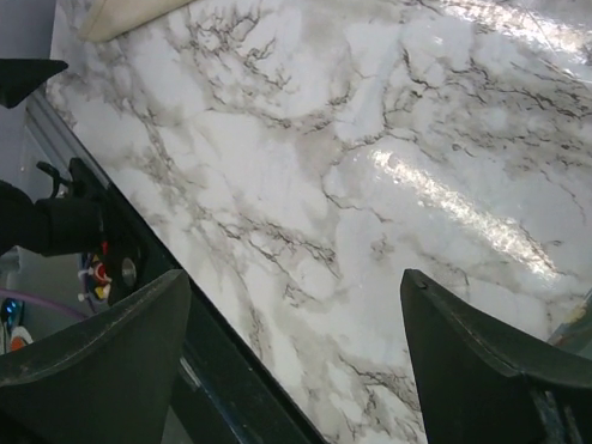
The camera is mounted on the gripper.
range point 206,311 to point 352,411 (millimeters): 167
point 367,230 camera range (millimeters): 281
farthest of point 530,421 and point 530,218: point 530,218
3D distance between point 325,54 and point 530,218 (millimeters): 158
